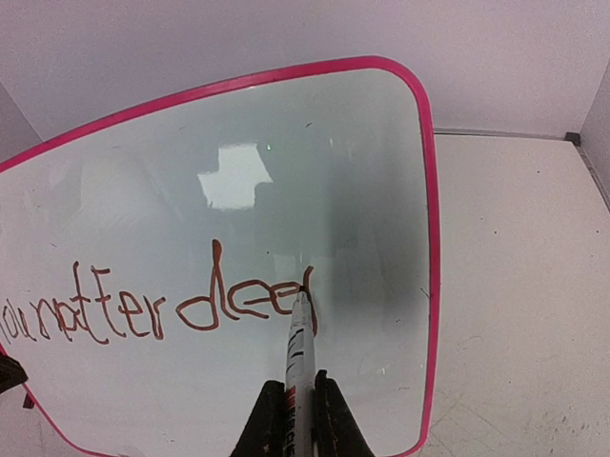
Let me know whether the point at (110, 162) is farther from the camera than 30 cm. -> No.
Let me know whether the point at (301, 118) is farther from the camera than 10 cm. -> Yes.
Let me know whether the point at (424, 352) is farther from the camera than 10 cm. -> Yes.
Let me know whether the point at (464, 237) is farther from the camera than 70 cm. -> No.
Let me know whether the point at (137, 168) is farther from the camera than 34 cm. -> No.
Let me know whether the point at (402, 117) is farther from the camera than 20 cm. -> No.
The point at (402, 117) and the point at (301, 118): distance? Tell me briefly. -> Close to 5 cm.
